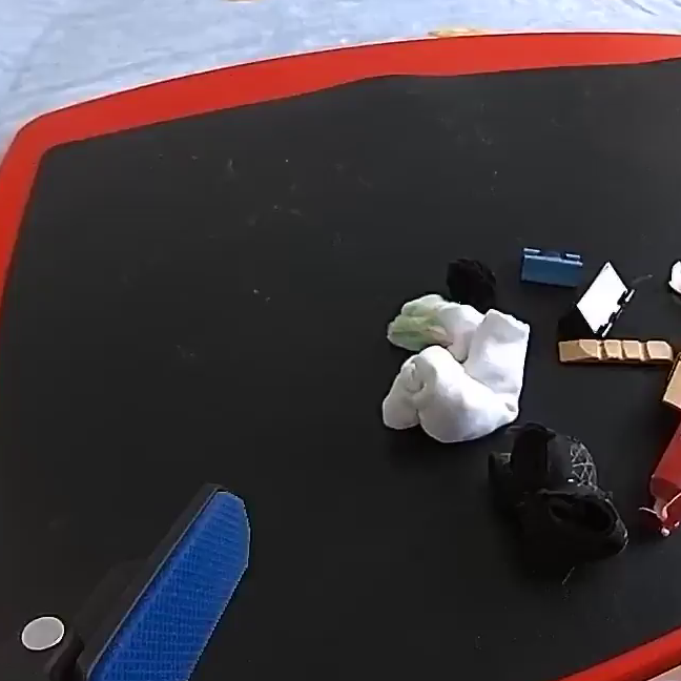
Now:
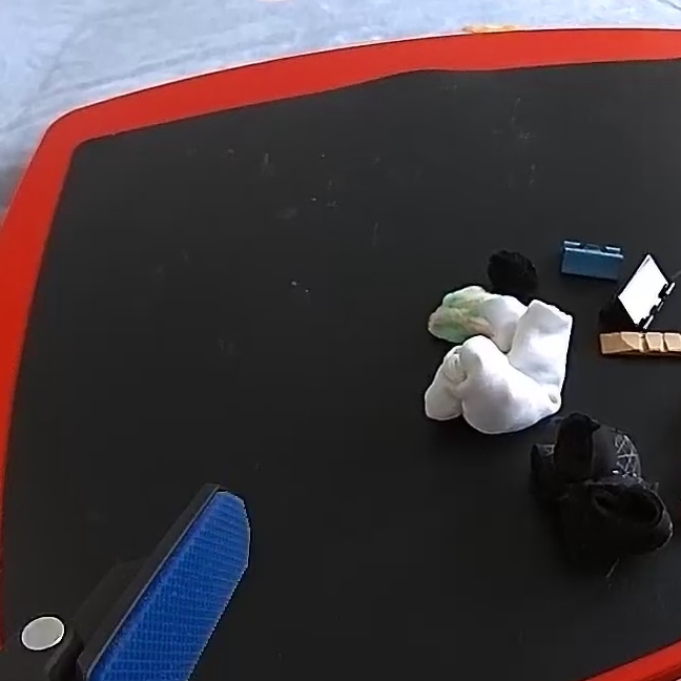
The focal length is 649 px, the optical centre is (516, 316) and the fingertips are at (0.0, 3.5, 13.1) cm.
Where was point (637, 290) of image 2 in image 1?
[596, 297]
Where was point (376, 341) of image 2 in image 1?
[338, 350]
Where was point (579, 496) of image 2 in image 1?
[535, 504]
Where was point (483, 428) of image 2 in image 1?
[440, 437]
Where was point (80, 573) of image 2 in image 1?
[53, 577]
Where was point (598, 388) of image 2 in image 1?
[556, 396]
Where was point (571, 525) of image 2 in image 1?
[530, 533]
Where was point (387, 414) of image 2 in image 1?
[349, 422]
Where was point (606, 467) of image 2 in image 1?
[562, 476]
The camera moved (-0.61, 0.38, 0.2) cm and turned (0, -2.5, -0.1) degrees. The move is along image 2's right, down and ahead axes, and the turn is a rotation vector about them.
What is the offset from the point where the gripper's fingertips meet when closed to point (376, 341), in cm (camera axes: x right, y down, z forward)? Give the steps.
In image 1: (338, 350)
Lens distortion: small
Without the rotation = (338, 350) rotated by (0, 2.5, 0.1) degrees = (368, 349)
Parallax in x = 368 - 376 = -8 px, too small to triangulate
Depth by eye ≈ 31.0 cm
Right of the camera = (x - centre x) * depth / focal length = (376 - 516) * 31.0 / 649 = -6.7 cm
Down from the camera = (y - centre y) * depth / focal length = (341 - 316) * 31.0 / 649 = 1.2 cm
Offset = (right, down, depth) - fingertips = (-6.7, 1.2, 31.0) - (0.0, 3.5, 13.1) = (-6.7, -2.3, 17.9) cm
Between the fingers? no
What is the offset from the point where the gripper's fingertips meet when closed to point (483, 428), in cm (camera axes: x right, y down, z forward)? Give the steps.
In image 1: (440, 437)
Lens distortion: small
Without the rotation = (440, 437) rotated by (0, 2.5, 0.1) degrees = (468, 436)
Parallax in x = 468 - 483 = -15 px
Pixels from centre = 468 - 516 = -48 px
Depth = (focal length * move right - pixels from centre * move ahead) / parallax = (649 * (-0.61) - (-48) * 0.2) / (-15) = (-395.89 - (-9.6)) / (-15) = -386.29 / (-15) = 25.8 cm
Right of the camera = (x - centre x) * depth / focal length = (483 - 516) * 25.8 / 649 = -1.3 cm
Down from the camera = (y - centre y) * depth / focal length = (428 - 316) * 25.8 / 649 = 4.5 cm
Offset = (right, down, depth) - fingertips = (-1.3, 4.5, 25.8) - (0.0, 3.5, 13.1) = (-1.3, 1.0, 12.7) cm
Between the fingers? no
